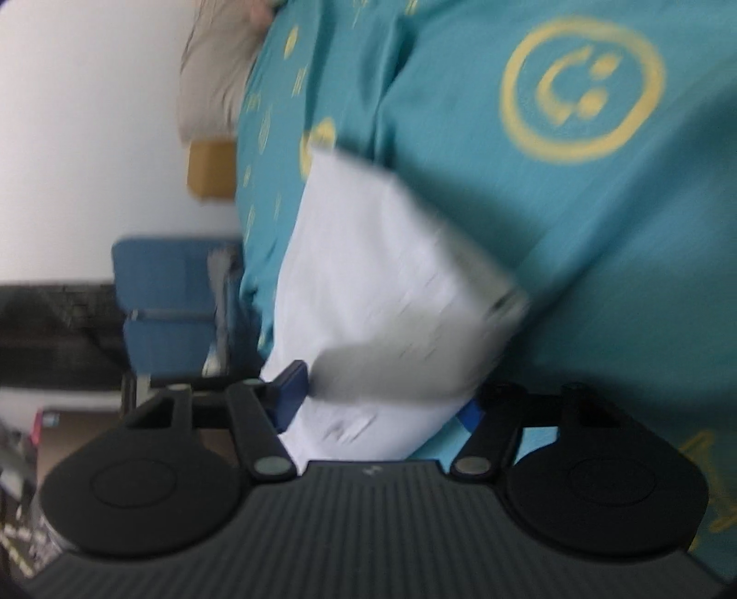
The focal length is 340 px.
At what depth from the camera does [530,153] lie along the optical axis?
5.12 inches

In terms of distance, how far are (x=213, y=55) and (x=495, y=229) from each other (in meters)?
1.02

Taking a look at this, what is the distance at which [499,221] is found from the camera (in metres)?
0.15

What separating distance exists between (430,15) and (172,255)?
1.41 metres

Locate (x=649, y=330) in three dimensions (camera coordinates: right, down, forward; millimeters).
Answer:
(91, 14, 87)

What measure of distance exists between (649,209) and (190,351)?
5.813 ft

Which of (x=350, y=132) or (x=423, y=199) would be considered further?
(x=350, y=132)

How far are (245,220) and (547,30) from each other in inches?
28.90

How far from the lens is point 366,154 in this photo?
23.4 centimetres

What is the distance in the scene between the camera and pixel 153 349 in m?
1.44

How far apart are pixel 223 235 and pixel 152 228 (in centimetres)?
32.2

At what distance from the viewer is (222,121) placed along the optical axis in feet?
2.84

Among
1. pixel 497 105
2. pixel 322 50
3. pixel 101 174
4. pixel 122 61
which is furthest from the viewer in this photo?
pixel 101 174

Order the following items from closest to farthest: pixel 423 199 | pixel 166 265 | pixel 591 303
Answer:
pixel 591 303 → pixel 423 199 → pixel 166 265

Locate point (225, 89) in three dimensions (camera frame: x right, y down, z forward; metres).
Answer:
(-0.427, -0.567, 0.794)

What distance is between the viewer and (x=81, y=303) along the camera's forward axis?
4.222 feet

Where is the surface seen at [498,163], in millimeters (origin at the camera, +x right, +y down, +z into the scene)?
(57, -57, 145)

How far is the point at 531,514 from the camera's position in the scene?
1.63 inches

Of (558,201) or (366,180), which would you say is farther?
(366,180)

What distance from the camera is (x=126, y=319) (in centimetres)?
135.3

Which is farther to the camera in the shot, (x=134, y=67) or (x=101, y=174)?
(x=101, y=174)

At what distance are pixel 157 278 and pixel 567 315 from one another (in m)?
1.56

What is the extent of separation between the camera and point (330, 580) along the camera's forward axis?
0.106 ft
